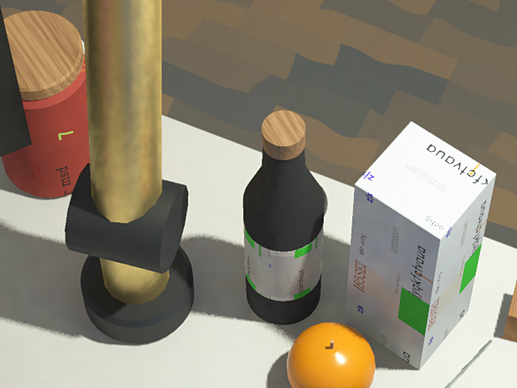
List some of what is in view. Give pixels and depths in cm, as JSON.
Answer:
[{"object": "box", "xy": [416, 243], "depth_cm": 113.3}, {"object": "jar", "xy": [48, 103], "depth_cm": 125.2}]

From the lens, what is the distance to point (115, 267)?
1.227 meters

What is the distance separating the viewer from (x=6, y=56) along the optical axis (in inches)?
44.80

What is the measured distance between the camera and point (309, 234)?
3.915 ft

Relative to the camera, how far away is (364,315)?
50.00 inches

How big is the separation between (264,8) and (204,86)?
17.2 centimetres

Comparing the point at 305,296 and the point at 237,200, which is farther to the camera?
the point at 237,200

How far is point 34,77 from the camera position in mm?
1242

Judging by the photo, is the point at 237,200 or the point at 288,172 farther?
the point at 237,200

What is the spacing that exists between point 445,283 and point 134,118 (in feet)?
0.862

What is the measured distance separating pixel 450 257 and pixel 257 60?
134.2cm

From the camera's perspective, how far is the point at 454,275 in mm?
1197

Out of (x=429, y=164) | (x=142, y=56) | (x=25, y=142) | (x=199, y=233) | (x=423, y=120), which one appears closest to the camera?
(x=142, y=56)

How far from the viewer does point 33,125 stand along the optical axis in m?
1.269

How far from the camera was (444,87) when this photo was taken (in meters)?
2.437

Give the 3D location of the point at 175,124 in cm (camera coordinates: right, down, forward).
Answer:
(-7.1, -6.0, 140.3)

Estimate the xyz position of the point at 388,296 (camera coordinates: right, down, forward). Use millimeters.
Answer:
(97, 76, 1219)

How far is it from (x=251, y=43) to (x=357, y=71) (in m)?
0.168
